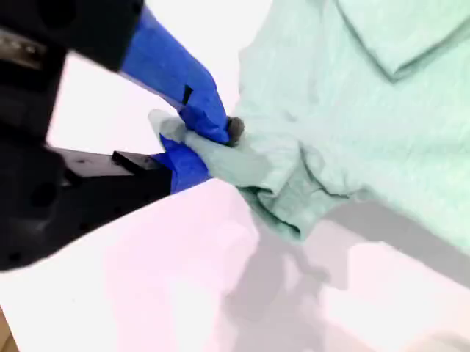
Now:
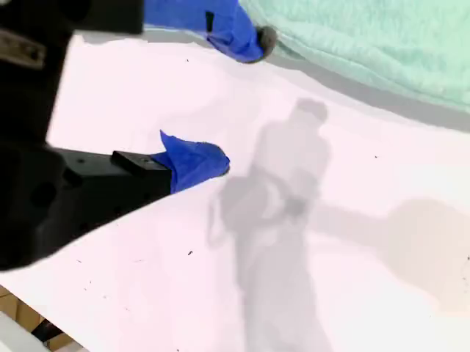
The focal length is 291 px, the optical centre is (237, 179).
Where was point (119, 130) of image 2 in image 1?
[239, 203]
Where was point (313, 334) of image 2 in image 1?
out of view
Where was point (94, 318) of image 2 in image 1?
out of view
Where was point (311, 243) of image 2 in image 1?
out of view
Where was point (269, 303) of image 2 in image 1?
out of view
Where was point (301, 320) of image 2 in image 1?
out of view
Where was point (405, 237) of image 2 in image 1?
out of view
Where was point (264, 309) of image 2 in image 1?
out of view
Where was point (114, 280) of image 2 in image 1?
out of view
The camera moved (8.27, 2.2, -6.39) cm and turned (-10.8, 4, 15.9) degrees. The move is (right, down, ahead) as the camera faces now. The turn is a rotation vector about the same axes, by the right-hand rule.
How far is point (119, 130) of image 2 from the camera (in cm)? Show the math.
Same point in image 1: (239, 203)
Lens distortion: small
Corrected for the turn = (239, 203) rotated by (10.8, -4, -15.9) degrees = (218, 150)
Parallax in x = 218 - 119 = 99 px
Pixels from centre = 218 - 237 = -19 px
Depth = (focal length * move right - pixels from centre * move ahead) / parallax = (291 * 8.27 - (-19) * (-6.39)) / 99 = (2406.57 - 121.41) / 99 = 2285.16 / 99 = 23.1 cm
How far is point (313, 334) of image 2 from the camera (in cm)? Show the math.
Same point in image 1: out of view, so can't triangulate
Estimated depth: about 15.4 cm
